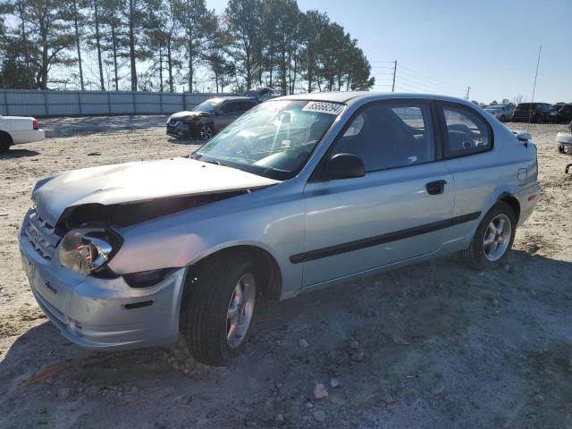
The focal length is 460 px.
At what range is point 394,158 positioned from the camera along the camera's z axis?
3650 mm

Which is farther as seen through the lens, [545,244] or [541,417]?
[545,244]

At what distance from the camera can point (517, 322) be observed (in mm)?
3617

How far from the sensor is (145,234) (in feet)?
7.98

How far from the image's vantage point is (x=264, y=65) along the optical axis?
1863 inches

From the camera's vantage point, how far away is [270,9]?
4653 centimetres

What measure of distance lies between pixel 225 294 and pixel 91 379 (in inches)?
37.7

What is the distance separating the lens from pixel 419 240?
12.4 ft

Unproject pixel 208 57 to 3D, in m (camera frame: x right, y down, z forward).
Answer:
(-7.37, -14.94, 43.78)

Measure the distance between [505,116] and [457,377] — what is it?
120ft

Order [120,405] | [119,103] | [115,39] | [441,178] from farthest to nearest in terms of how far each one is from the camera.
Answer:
[115,39] → [119,103] → [441,178] → [120,405]

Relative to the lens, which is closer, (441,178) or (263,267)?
(263,267)

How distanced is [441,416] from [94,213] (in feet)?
7.47

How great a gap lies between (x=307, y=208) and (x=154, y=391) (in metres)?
1.44

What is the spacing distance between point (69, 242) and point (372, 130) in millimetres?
2337

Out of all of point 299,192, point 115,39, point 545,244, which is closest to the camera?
point 299,192

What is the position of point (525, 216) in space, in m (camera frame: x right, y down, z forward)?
(2.52, 0.02, 4.84)

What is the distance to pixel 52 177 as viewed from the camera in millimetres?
3549

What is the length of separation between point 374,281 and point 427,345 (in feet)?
3.50

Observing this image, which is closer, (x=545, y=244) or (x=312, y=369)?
(x=312, y=369)

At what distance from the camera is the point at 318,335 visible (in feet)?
10.9

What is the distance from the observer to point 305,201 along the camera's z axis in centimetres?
302

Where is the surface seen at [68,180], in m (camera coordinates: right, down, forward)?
(-1.52, -0.23, 3.22)
